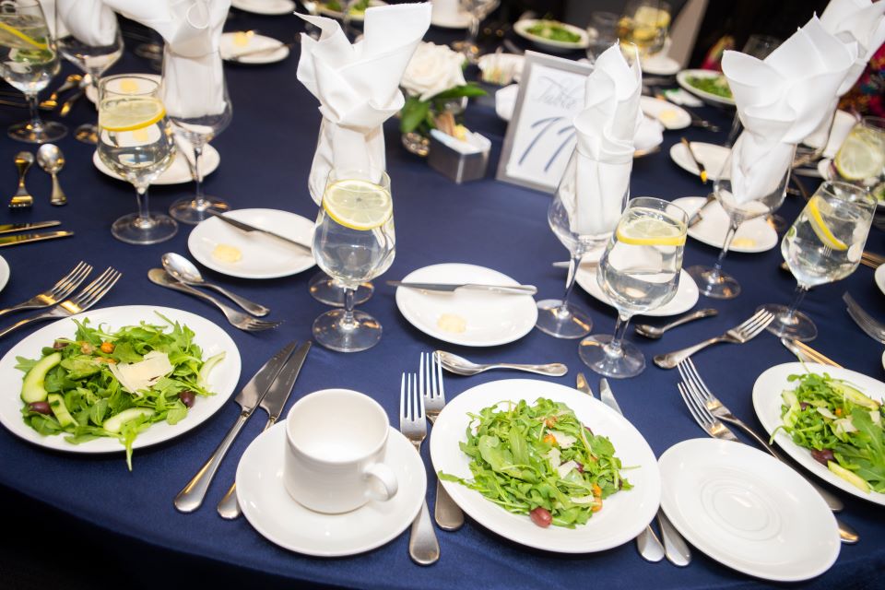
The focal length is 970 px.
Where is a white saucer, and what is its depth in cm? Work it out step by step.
Position in the image: (319, 525)
Endpoints: (238, 496), (420, 507)
Span in pixels = √((420 − 238)² + (507 − 496)²) = 182 px
Real span ≈ 15.2 cm
Depth = focal length × real span / span in pixels = 970 × 15.2 / 182 = 81.0 cm
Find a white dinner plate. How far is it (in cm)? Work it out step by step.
Position in the image: (521, 526)
Endpoints: (434, 425), (655, 508)
Span in pixels = √((655 − 434)² + (508 − 425)²) = 236 px
Real span ≈ 21.2 cm
Depth = focal length × real span / span in pixels = 970 × 21.2 / 236 = 87.1 cm
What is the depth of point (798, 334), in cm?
119.4
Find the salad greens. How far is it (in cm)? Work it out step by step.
Position in the image: (100, 389)
Endpoints: (23, 398), (222, 358)
Span in pixels = √((222 − 23)² + (398 − 358)²) = 203 px
Real span ≈ 18.1 cm
Depth = focal length × real span / span in pixels = 970 × 18.1 / 203 = 86.5 cm
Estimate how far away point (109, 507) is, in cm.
80.4
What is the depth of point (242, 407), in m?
0.91
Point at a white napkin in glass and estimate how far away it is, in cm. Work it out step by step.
Position in the image: (781, 103)
Endpoints: (735, 199), (821, 26)
Span in pixels = √((821 − 735)² + (199 − 26)²) = 193 px
Real span ≈ 23.0 cm
Depth = focal length × real span / span in pixels = 970 × 23.0 / 193 = 115.6 cm
